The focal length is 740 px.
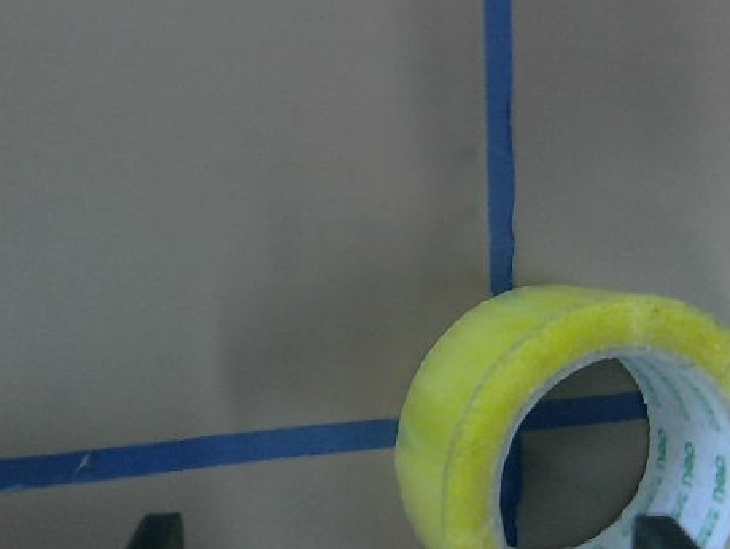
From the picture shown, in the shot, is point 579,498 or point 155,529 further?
point 579,498

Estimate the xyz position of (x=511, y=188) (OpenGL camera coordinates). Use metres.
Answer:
(0.052, 0.030, -0.261)

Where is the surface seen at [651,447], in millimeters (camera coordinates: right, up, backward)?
(105, -64, -274)

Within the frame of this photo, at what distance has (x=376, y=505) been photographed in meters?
0.256

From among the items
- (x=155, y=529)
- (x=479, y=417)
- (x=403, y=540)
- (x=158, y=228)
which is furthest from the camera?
(x=403, y=540)

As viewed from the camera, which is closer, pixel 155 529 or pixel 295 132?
pixel 155 529

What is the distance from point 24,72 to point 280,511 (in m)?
0.164

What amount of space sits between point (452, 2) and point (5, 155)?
0.155 metres

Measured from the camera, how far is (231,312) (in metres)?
0.243

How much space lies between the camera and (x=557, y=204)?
265 millimetres

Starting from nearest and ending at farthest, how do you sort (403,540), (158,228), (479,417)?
(479,417), (158,228), (403,540)

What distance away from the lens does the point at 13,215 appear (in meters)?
0.228

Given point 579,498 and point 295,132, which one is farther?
point 579,498

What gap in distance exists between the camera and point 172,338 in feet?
0.786

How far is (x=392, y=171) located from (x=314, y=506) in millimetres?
118

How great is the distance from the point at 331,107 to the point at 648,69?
11.8 centimetres

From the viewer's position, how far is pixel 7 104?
22.6 cm

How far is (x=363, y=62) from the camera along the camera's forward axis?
0.249 metres

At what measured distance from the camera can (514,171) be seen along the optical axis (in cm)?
26.1

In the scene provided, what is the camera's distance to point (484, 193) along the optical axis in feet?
0.852

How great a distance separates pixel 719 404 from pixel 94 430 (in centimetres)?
19.6

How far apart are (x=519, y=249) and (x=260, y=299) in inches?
3.67

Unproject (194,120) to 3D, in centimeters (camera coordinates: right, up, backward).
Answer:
(-5.5, 5.0, -23.8)
